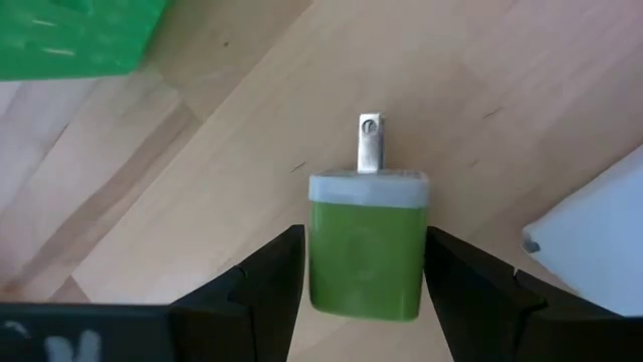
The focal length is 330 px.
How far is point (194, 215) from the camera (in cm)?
13.5
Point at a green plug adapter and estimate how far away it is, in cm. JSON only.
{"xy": [366, 241], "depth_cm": 8.6}
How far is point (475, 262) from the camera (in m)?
0.076
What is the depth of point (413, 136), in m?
0.112
